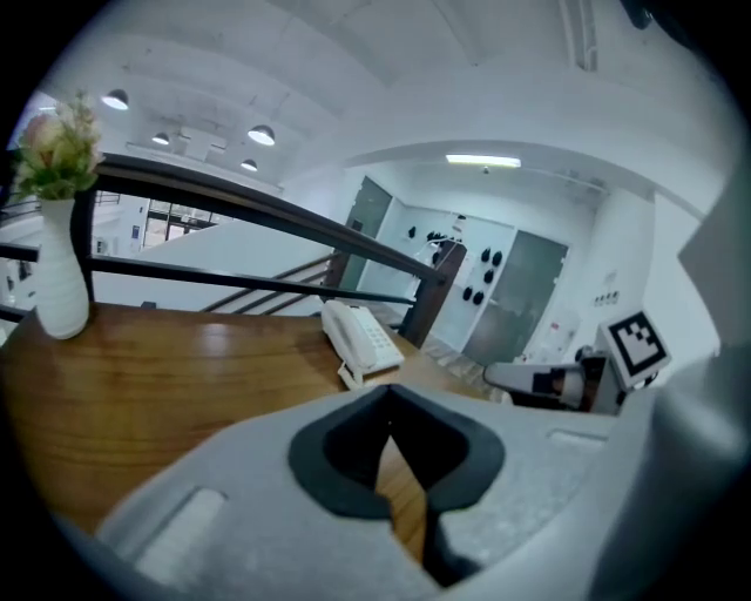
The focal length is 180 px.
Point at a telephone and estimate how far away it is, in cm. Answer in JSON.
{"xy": [362, 338], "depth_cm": 49.9}
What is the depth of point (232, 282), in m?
0.481
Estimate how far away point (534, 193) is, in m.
2.549
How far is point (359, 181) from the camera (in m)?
3.378
